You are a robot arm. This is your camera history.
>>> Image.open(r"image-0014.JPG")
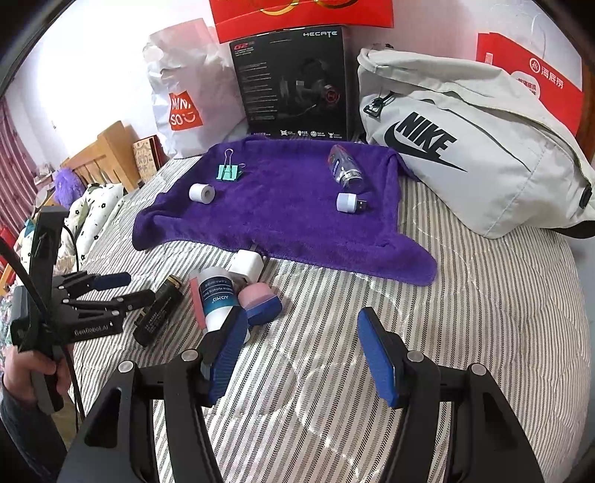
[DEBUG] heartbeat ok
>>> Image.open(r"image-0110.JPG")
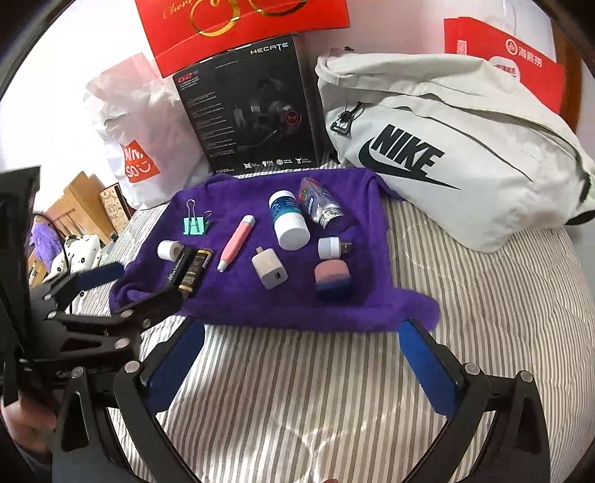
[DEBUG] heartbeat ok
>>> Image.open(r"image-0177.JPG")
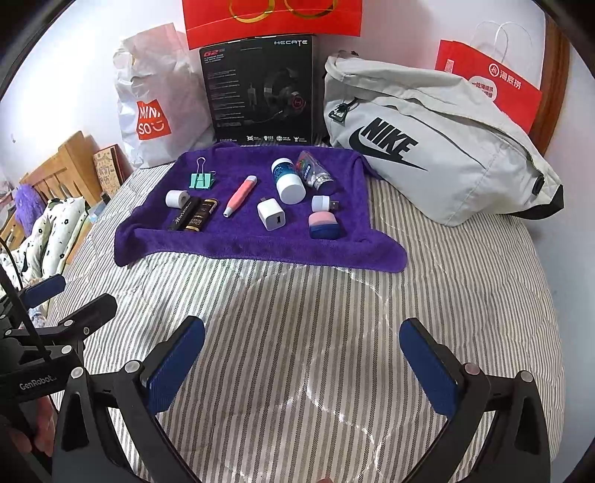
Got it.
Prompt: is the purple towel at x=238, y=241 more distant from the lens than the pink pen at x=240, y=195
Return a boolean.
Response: false

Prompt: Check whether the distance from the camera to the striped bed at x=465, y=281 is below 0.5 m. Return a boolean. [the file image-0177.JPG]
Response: true

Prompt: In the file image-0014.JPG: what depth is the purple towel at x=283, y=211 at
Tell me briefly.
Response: Maybe 0.287 m.

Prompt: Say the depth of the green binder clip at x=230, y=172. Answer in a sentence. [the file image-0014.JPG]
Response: It's 0.344 m away.

